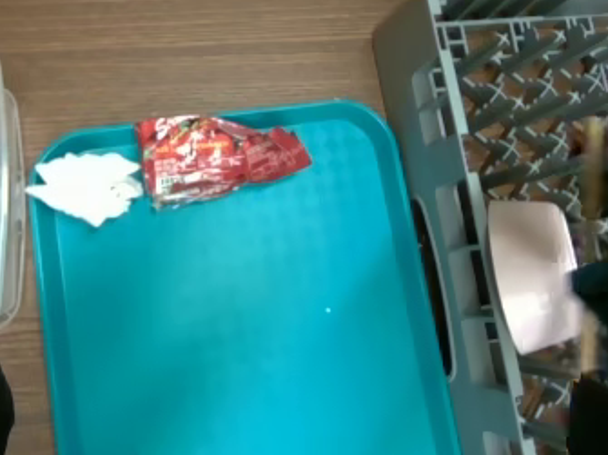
Query: With a barrier placed midway between the red wrapper and the tissue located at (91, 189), which side of it in the image, right or left, would the arm reach to grab the tissue?
Result: left
Query: If a robot that mixes up left and right were told to grab the one on the left in this view, which of the red wrapper or the tissue would it grab?
Result: the red wrapper
